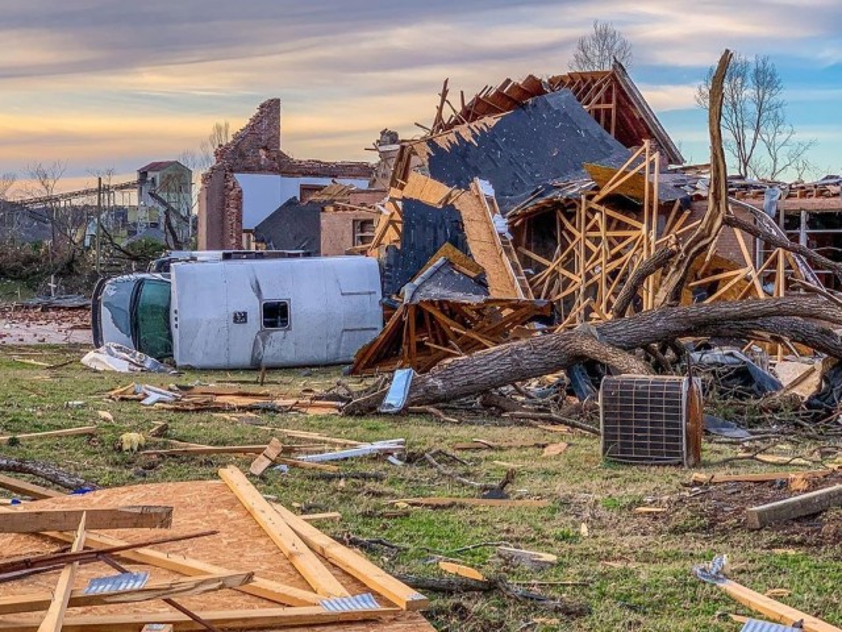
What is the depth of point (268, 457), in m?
10.000
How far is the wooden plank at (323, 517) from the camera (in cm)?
775.6
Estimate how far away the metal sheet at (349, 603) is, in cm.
498.0
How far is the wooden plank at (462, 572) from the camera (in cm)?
647.3
